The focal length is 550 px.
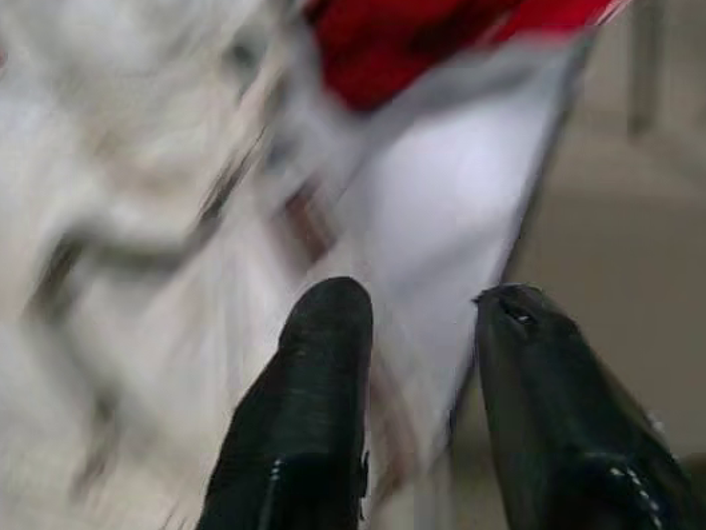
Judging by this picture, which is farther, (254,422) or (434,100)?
(434,100)

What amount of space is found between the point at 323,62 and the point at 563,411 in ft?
0.977

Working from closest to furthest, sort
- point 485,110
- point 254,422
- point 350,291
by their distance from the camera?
point 254,422 < point 350,291 < point 485,110

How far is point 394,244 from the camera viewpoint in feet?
0.886

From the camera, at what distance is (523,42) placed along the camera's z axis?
33.0 cm

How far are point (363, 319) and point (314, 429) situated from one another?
0.026 m

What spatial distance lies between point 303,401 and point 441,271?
19.6cm

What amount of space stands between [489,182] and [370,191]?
2.52 inches

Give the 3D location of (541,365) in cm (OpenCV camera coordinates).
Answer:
(2.4, 1.3, 6.8)

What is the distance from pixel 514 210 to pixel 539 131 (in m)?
0.063

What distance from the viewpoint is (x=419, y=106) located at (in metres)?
0.323

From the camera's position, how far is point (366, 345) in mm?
78

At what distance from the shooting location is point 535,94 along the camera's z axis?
1.022 feet

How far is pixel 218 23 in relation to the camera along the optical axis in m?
0.259

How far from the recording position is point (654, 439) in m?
0.061

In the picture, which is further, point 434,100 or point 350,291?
point 434,100

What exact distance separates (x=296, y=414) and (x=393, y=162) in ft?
0.835

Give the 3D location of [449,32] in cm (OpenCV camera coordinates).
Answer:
(5.8, -14.1, 32.5)

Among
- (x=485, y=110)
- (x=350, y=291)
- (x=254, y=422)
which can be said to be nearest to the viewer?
(x=254, y=422)

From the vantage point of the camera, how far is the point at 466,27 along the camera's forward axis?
326 millimetres

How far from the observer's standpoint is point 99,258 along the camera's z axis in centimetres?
22.4

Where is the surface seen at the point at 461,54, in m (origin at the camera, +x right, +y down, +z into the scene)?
(0.068, -0.132, 0.336)
